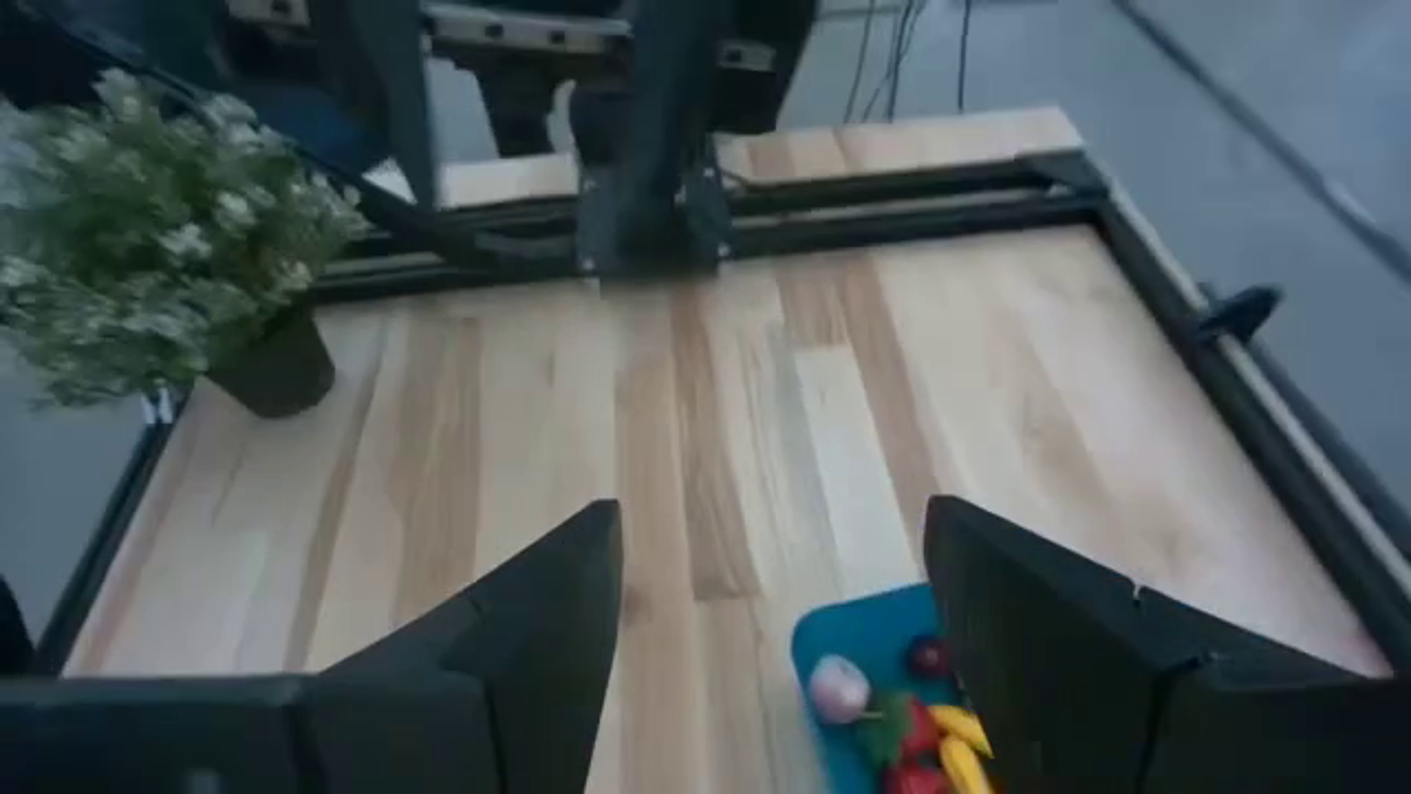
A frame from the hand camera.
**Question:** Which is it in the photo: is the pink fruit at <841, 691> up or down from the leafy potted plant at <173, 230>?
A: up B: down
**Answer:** B

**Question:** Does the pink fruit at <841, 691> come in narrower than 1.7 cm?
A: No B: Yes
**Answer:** A

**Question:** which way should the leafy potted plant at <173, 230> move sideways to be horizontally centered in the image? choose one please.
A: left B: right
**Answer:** B

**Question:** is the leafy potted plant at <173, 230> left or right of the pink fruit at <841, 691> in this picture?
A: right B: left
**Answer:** B

